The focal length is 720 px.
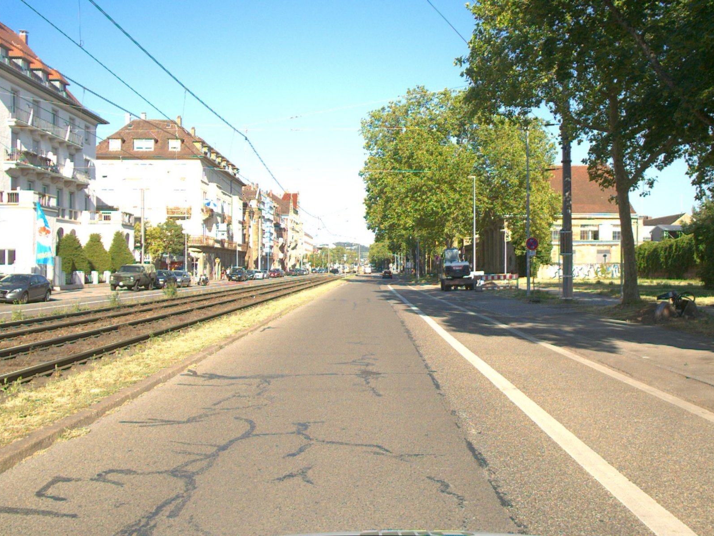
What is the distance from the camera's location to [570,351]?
14267 millimetres

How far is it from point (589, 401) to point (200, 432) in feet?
15.3

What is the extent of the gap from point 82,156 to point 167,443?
71152 millimetres

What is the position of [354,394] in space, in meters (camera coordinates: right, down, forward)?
(-0.03, 1.46, 8.80)

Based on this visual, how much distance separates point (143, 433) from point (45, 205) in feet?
173

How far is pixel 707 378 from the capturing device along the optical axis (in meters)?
10.3

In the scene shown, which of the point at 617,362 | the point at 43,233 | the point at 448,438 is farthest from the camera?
the point at 43,233

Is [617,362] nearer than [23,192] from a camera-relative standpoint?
Yes

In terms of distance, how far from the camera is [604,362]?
12.5 m

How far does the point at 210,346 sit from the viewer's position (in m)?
13.2

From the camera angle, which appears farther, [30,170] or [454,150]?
[454,150]

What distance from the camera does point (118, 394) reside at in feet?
27.1

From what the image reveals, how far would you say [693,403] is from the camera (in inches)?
345

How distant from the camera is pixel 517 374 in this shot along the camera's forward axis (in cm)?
1065

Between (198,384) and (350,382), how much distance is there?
200 cm

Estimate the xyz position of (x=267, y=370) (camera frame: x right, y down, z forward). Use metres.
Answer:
(-1.33, 1.46, 10.88)

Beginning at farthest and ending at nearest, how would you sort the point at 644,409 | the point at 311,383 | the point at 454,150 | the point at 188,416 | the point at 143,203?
the point at 143,203 → the point at 454,150 → the point at 311,383 → the point at 644,409 → the point at 188,416

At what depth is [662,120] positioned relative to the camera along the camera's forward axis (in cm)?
1749

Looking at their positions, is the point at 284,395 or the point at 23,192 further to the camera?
the point at 23,192

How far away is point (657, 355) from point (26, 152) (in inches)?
2294

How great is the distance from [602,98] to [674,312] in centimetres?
976

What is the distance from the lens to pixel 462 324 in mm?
20708

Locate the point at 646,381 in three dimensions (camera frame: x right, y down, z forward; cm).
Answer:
(422, 158, 1041)
